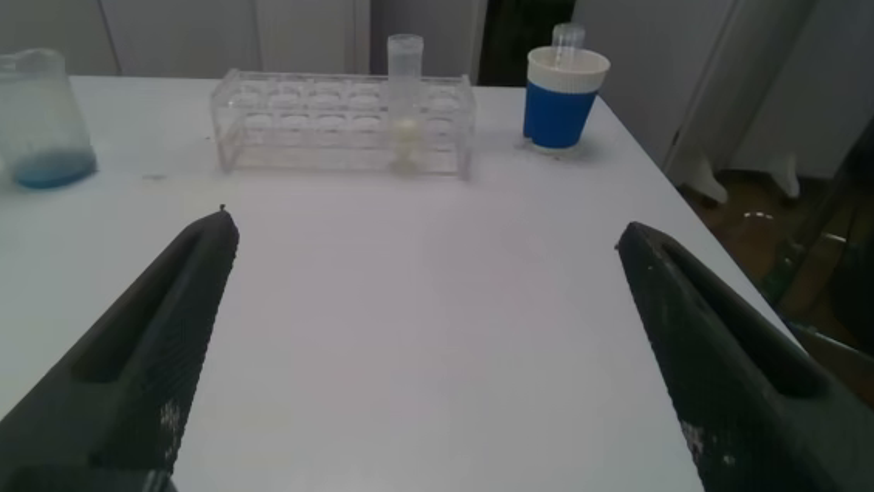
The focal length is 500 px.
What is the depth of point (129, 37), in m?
1.330
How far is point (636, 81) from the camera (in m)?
1.498
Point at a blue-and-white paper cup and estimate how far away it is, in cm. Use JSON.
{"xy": [563, 79], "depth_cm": 47.1}
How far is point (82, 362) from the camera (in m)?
0.082
